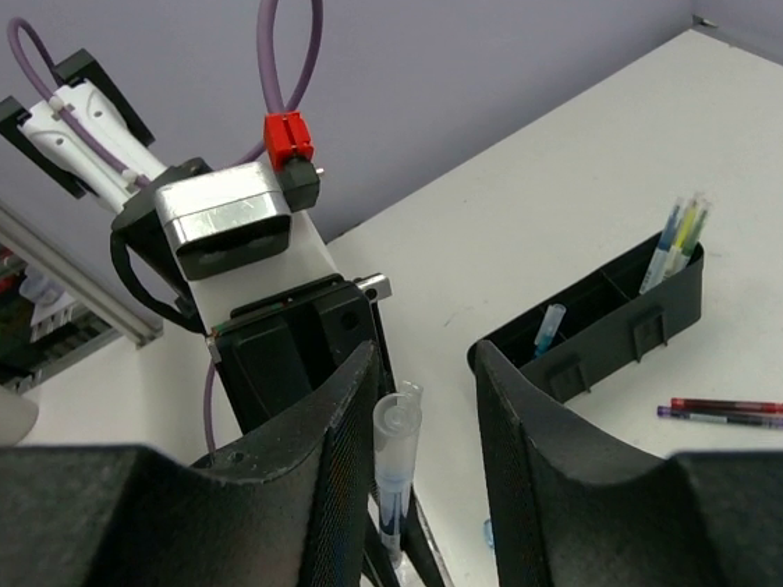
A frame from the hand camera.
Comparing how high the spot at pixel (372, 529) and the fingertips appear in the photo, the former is lower.
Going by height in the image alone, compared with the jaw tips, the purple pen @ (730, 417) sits lower.
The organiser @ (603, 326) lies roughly 37.7 centimeters from the fingertips.
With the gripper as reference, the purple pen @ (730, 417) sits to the right.
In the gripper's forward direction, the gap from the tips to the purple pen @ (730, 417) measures 12.9 centimeters.
